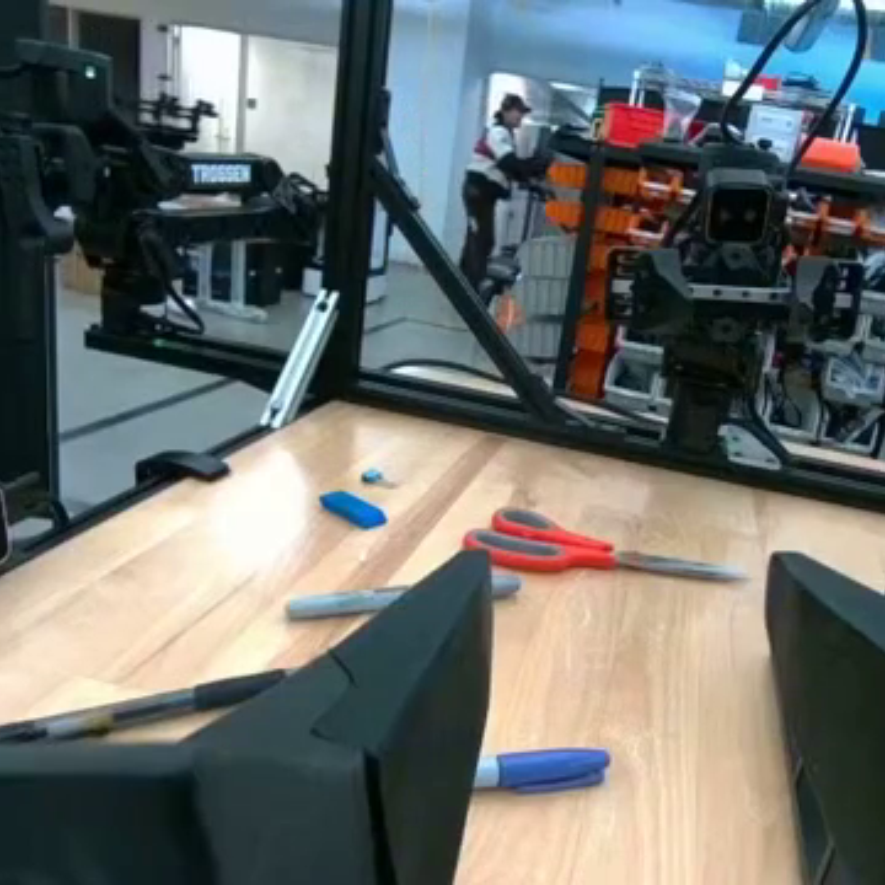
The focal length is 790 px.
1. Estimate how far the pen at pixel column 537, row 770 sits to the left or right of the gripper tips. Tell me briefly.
It comes to 0.6 inches to the left.
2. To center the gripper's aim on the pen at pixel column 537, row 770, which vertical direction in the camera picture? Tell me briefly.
That's a move down.
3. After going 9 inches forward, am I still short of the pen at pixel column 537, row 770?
Nope.
